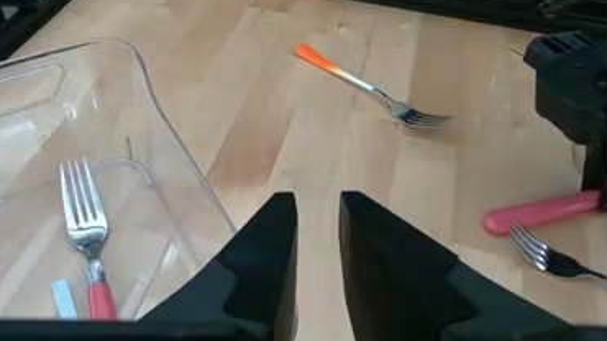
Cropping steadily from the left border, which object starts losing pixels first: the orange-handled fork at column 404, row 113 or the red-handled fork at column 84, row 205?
the red-handled fork
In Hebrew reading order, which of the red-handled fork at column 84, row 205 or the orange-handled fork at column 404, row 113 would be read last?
the red-handled fork
